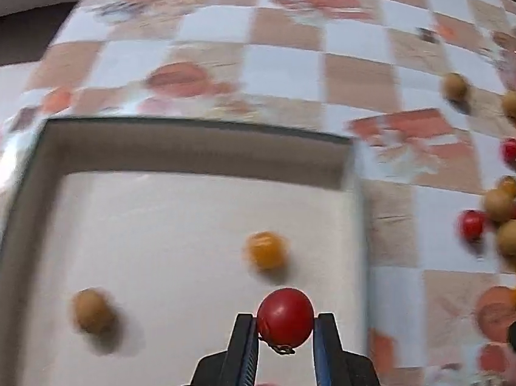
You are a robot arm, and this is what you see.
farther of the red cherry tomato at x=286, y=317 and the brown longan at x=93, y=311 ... The brown longan.
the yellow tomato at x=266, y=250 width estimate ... 2.1 cm.
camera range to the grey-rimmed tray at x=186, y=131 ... 22.0 cm.
